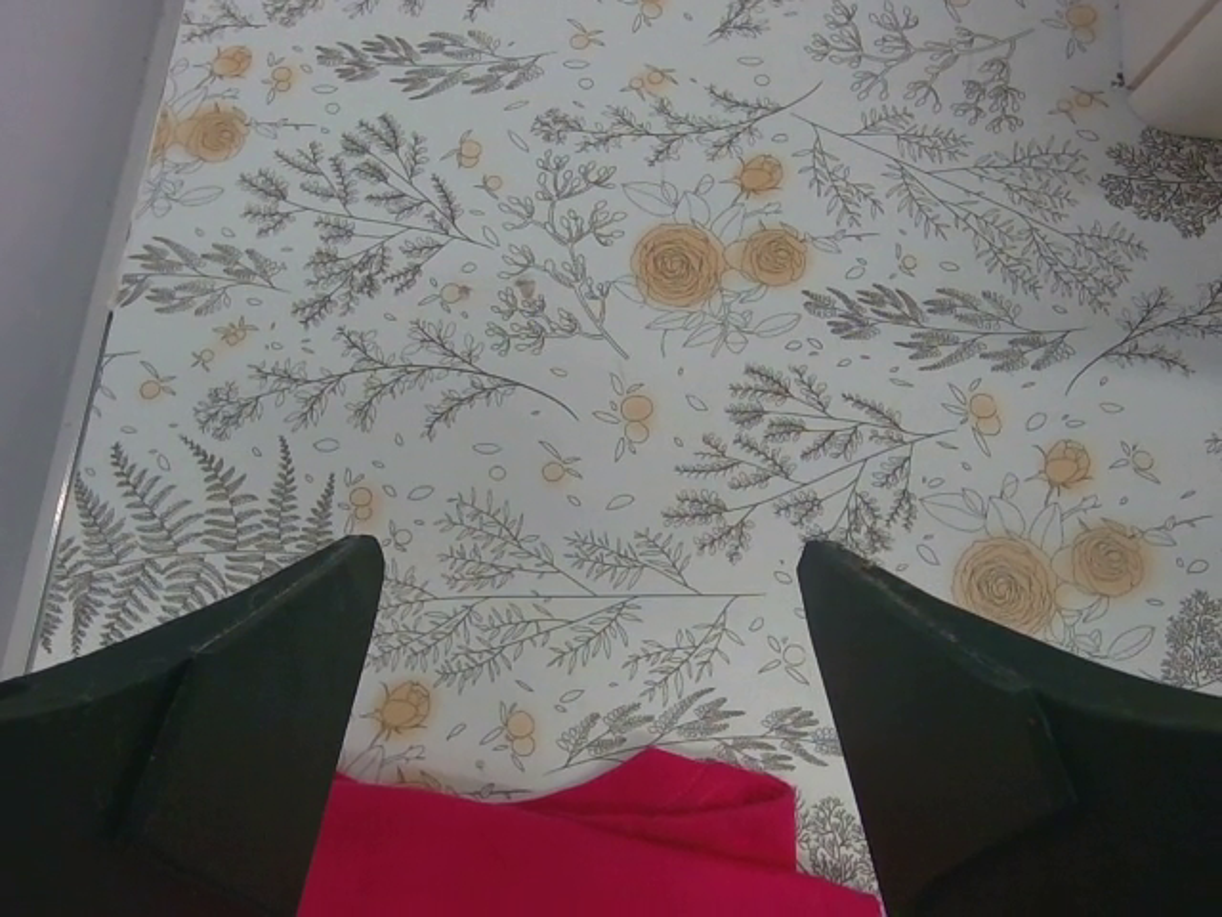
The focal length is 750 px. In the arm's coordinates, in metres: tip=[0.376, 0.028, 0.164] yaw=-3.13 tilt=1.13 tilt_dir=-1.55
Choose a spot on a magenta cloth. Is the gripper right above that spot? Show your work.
Magenta cloth: pixel (669, 835)
Going straight down, the gripper lands at: (603, 606)
Error right in the image ≈ 0.023 m
Error up in the image ≈ -0.079 m
Image right, in the arm's axes = (cos(yaw), sin(yaw)) = (cos(-3.13), sin(-3.13)) = (-1.000, -0.012)
Image up, in the arm's axes = (-sin(yaw), cos(yaw)) = (0.012, -1.000)
Move = error right × image right + error up × image up = 0.023 × (-1.000, -0.012) + (-0.079) × (0.012, -1.000) = (-0.024, 0.079) m
Target = tip + move = (0.376, 0.028) + (-0.024, 0.079) = (0.352, 0.107) m
Length of the move = √((-0.024)² + 0.079²) = 0.083 m
Lined up (within 0.02 m)? 0.083 ≥ 0.02, so no
